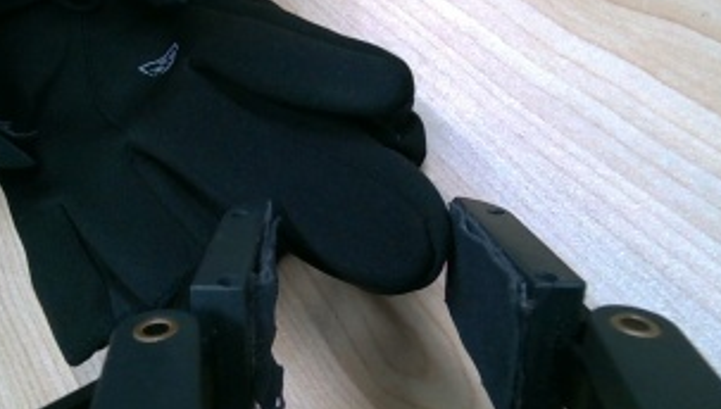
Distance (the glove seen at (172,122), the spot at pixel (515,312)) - 9.4 cm
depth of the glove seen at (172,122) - 12.7 cm
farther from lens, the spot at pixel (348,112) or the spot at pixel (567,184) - the spot at pixel (567,184)
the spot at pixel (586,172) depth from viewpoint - 14.0 cm
